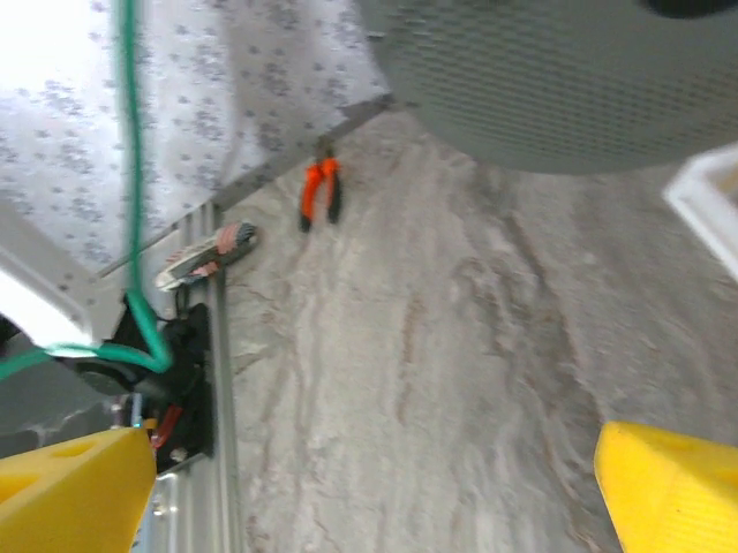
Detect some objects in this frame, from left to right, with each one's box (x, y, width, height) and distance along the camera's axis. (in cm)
- orange pliers: [300, 138, 41, 95]; 58.2 cm
- gray perforated chair: [359, 0, 379, 173]; 14.7 cm
- white plastic frame: [664, 144, 74, 137]; 31.0 cm

